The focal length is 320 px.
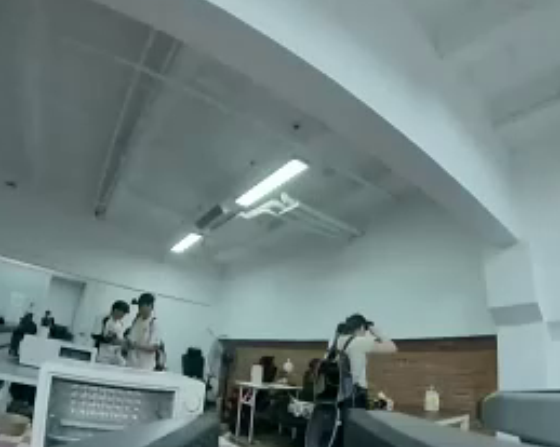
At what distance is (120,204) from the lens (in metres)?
5.397

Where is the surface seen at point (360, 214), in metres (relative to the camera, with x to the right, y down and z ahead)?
(1.093, -0.130, 4.397)

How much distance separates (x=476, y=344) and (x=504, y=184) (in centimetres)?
148.4

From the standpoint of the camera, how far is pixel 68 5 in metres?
2.223

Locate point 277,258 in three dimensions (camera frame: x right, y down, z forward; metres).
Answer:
(-0.038, 0.581, 5.467)

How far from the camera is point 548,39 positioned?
193.7cm

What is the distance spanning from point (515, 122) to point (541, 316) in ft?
5.637

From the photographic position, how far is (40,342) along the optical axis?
2201 millimetres

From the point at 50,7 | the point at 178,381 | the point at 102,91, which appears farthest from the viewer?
the point at 102,91

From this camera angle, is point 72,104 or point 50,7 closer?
point 50,7

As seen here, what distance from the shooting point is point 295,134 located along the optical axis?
348.9cm

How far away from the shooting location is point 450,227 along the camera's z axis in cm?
326.0

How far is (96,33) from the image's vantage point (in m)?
2.507

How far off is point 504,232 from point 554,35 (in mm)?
1593

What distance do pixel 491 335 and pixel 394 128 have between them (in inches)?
91.15

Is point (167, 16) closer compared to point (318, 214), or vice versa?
point (167, 16)

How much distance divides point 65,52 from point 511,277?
4476 mm

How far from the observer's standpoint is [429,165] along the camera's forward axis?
65.22 inches

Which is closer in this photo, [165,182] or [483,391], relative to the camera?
[483,391]

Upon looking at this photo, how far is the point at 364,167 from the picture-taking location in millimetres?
3701

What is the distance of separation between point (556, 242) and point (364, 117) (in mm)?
2167

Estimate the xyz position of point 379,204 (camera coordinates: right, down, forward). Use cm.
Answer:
(129.6, -26.9, 416.5)

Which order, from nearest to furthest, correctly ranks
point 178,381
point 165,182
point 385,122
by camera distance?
point 178,381, point 385,122, point 165,182
